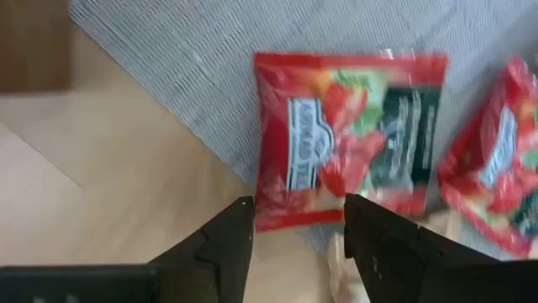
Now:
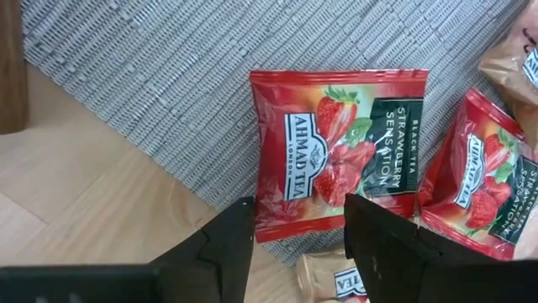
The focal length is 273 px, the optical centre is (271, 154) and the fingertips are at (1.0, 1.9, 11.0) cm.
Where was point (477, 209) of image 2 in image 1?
[502, 193]
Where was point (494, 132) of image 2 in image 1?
[531, 111]
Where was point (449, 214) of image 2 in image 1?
[472, 192]
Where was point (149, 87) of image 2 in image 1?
[192, 55]
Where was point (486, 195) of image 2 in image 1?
[512, 180]
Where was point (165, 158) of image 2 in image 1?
[203, 130]
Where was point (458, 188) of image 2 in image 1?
[485, 167]
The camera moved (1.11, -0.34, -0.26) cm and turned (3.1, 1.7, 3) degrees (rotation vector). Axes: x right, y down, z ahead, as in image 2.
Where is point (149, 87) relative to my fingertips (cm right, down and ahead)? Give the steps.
In image 1: (192, 55)
Lens distortion: small
Without the rotation = (192, 55) rotated by (-3.1, -1.7, -3) degrees = (180, 75)
Parallax in x = 180 − 149 = 31 px
Pixels from centre = 180 − 271 = -91 px
Depth = (focal length × move right − pixels from centre × move ahead) / parallax = (273 × 1.11 − (-91) × (-0.26)) / 31 = (303.03 − 23.66) / 31 = 279.37 / 31 = 9.0 cm
Right of the camera = (x − centre x) × depth / focal length = (149 − 271) × 9.0 / 273 = -4.0 cm
Down from the camera = (y − centre y) × depth / focal length = (87 − 154) × 9.0 / 273 = -2.2 cm
Offset = (right, down, depth) − fingertips = (-4.0, -2.2, 9.0) − (1.0, 1.9, 11.0) = (-5.0, -4.1, -2.0) cm
Is that point where the fingertips would close? no
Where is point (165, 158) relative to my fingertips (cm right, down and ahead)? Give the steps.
In image 1: (203, 130)
Lens distortion: small
Without the rotation = (203, 130) rotated by (-3.1, -1.7, -3) degrees = (194, 149)
Parallax in x = 194 − 165 = 29 px
Pixels from centre = 194 − 271 = -77 px
Depth = (focal length × move right − pixels from centre × move ahead) / parallax = (273 × 1.11 − (-77) × (-0.26)) / 29 = (303.03 − 20.02) / 29 = 283.01 / 29 = 9.8 cm
Right of the camera = (x − centre x) × depth / focal length = (165 − 271) × 9.8 / 273 = -3.8 cm
Down from the camera = (y − centre y) × depth / focal length = (158 − 154) × 9.8 / 273 = 0.1 cm
Offset = (right, down, depth) − fingertips = (-3.8, 0.1, 9.8) − (1.0, 1.9, 11.0) = (-4.8, -1.8, -1.2) cm
Is that point where the fingertips would close? no
